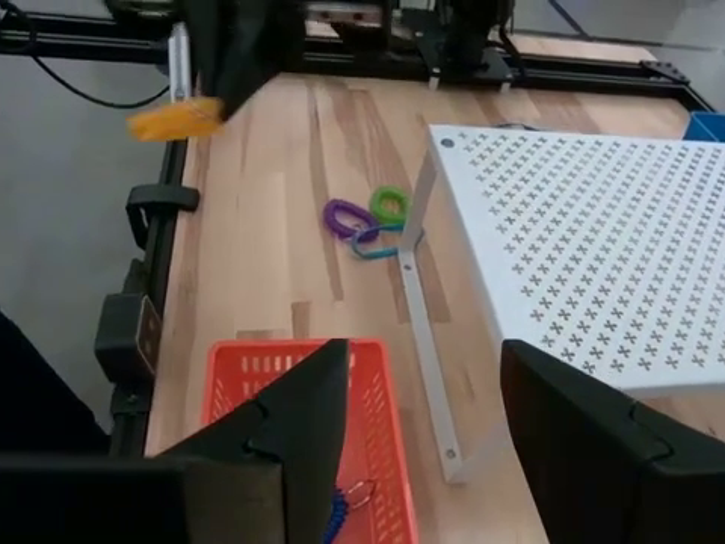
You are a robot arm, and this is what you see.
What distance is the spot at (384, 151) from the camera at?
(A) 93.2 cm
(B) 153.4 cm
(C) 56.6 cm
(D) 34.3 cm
(C) 56.6 cm
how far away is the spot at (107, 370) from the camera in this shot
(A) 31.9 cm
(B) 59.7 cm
(A) 31.9 cm
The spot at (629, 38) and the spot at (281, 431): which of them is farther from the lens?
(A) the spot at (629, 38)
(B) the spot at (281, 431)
(A) the spot at (629, 38)
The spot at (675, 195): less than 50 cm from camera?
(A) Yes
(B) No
(A) Yes
